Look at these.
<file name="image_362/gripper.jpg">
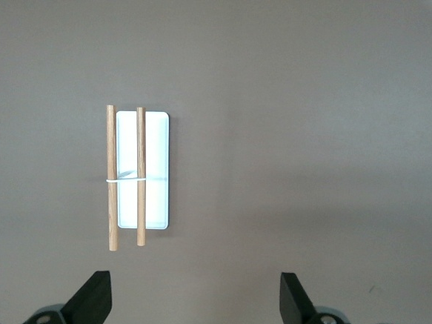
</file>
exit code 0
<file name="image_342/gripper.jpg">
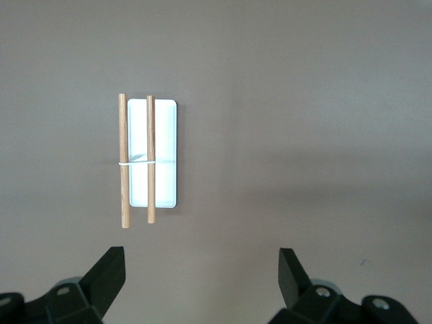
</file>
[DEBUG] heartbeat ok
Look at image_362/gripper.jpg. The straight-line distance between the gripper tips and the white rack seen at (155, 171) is 44.9 cm.
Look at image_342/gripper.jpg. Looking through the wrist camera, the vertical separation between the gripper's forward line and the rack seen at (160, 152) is 5.2 cm up.
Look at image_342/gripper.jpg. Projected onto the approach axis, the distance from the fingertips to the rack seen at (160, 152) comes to 42.7 cm.
